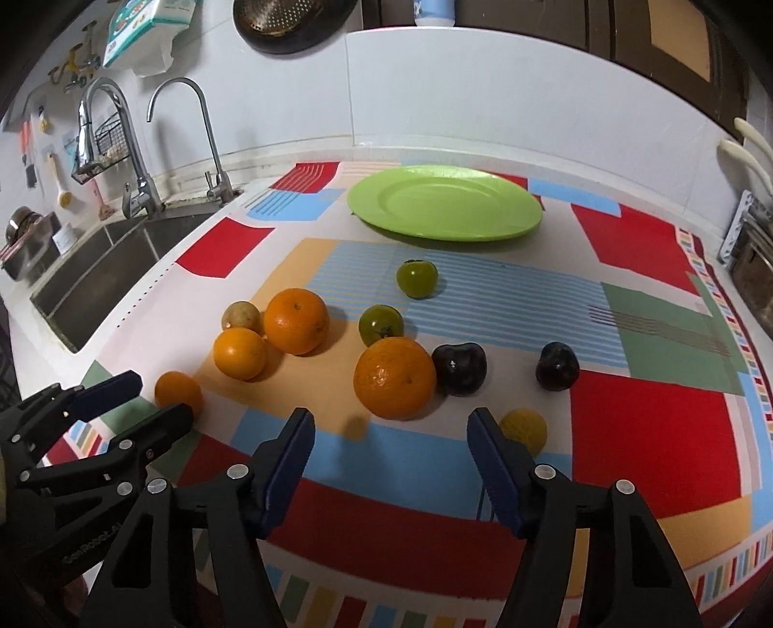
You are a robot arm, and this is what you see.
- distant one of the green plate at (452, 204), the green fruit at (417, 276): the green plate
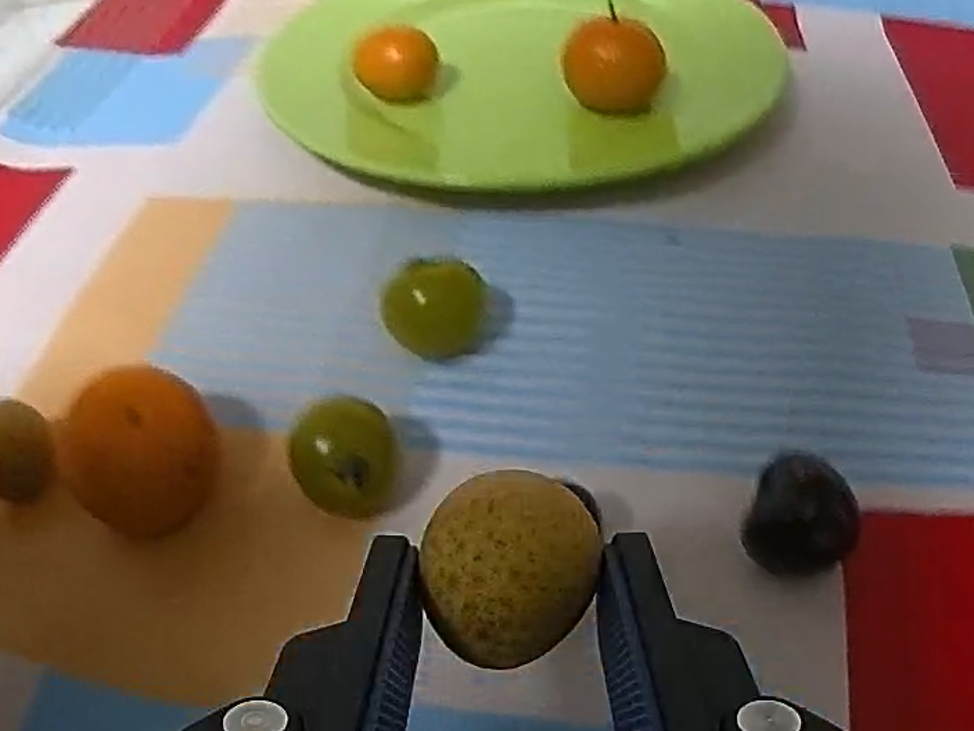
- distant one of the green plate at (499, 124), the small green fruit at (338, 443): the green plate
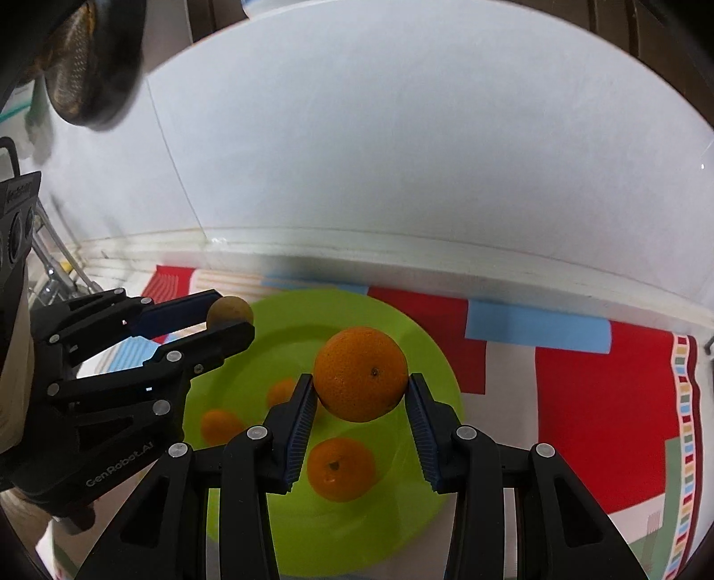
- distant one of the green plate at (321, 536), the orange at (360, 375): the green plate
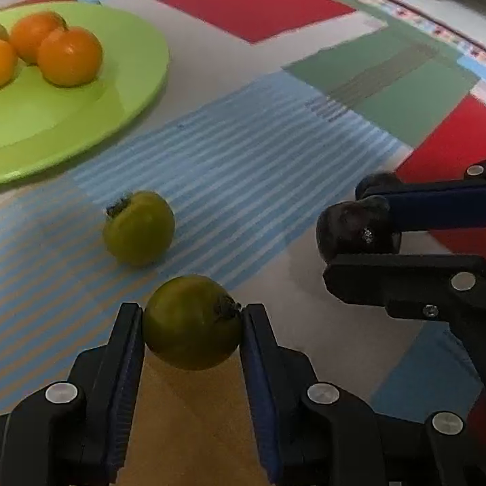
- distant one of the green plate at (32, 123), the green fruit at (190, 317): the green plate
